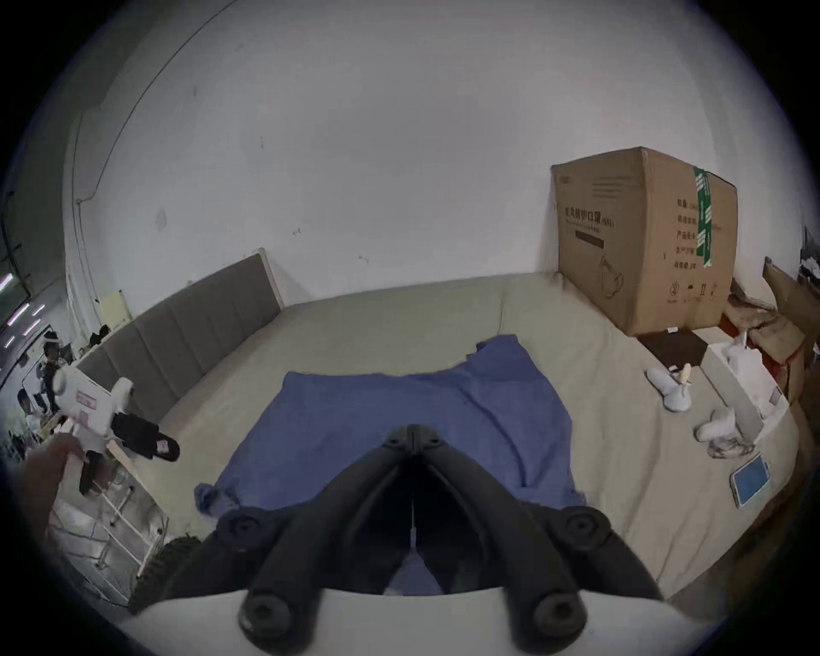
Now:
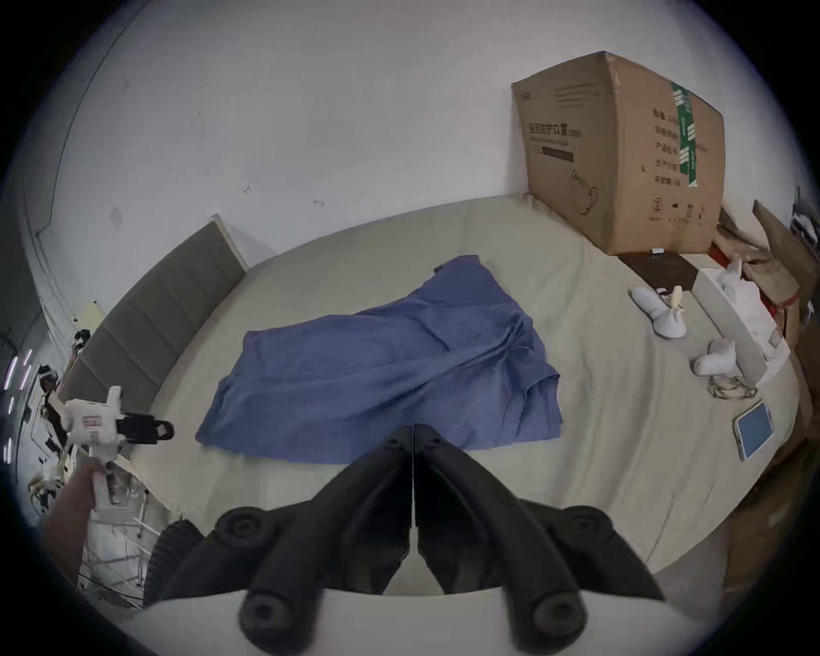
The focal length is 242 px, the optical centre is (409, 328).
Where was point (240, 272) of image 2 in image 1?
[275, 309]
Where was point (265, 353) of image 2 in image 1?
[308, 399]
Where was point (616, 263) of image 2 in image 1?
[635, 345]
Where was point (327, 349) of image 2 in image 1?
[374, 406]
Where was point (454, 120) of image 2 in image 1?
[497, 198]
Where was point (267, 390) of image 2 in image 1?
[309, 434]
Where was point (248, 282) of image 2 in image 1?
[286, 321]
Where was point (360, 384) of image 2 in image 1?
hidden
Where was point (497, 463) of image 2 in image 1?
hidden
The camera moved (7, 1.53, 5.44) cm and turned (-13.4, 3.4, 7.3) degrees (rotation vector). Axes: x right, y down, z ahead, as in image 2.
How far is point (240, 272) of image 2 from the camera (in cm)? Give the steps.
Match in image 1: (275, 309)
Lens distortion: too large to triangulate
Estimated depth: about 110.8 cm
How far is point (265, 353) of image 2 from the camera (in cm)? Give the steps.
Match in image 1: (308, 399)
Lens distortion: too large to triangulate
Estimated depth: about 50.6 cm
